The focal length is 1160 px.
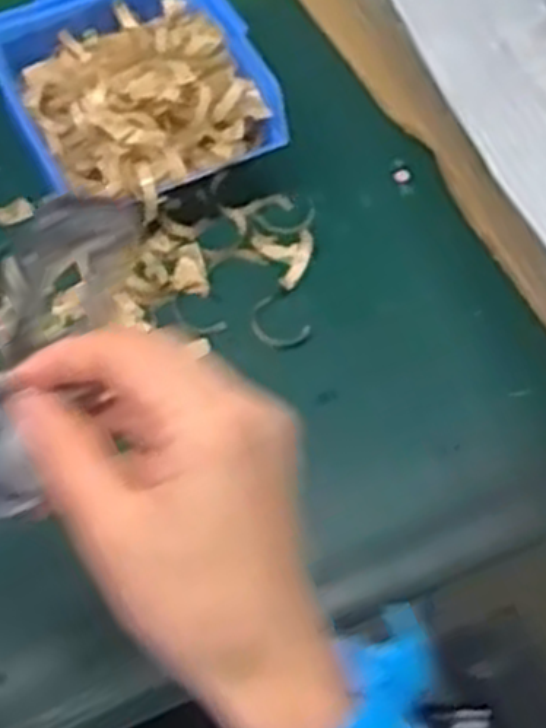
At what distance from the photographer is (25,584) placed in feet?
1.697

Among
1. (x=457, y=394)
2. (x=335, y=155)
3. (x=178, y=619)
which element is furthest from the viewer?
(x=335, y=155)

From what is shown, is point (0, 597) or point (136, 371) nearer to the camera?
point (136, 371)

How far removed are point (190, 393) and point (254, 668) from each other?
0.081 m

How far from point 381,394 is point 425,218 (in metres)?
0.110

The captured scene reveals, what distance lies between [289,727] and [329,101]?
1.289ft

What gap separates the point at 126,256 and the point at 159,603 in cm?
26.8

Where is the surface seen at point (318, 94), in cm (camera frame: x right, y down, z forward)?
(2.6, -15.3, 65.2)

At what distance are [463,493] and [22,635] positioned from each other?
0.202 meters

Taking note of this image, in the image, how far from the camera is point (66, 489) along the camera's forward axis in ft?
1.226

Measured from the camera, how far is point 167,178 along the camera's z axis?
567 millimetres

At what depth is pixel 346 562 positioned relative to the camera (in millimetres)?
521

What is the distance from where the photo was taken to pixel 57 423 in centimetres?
38.0

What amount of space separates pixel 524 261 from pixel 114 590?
1.019ft

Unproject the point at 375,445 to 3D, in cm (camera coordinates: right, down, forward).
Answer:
(4.7, 3.7, 54.8)

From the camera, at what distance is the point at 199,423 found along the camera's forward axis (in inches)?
13.93

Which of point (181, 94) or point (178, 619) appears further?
point (181, 94)

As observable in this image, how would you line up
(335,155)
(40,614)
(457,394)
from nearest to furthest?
1. (40,614)
2. (457,394)
3. (335,155)

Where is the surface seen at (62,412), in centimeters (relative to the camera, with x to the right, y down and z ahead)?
(-6.9, 1.6, 38.2)

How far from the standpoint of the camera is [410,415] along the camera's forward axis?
0.558m

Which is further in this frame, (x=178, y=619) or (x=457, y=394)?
(x=457, y=394)

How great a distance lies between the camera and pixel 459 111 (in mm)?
538

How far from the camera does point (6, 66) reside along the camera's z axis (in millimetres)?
600
